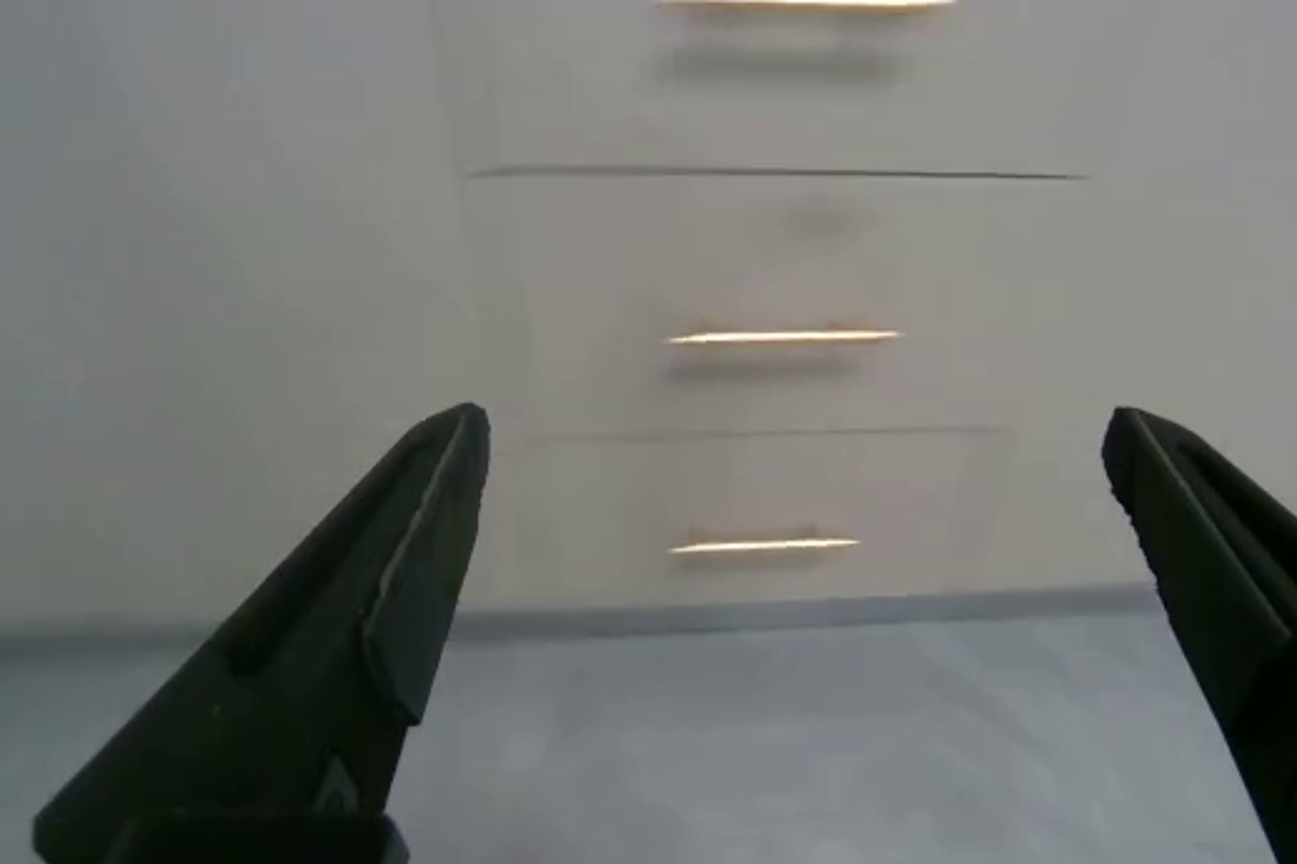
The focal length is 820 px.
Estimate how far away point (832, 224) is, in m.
0.603
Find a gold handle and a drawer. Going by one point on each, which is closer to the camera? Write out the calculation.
Gold handle: pixel (809, 539), depth ≈ 82.1 cm
Drawer: pixel (609, 83), depth ≈ 51.9 cm
Depths: 51.9 < 82.1
Closer to the camera: drawer
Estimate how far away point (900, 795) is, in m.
0.787
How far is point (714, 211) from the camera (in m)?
0.585
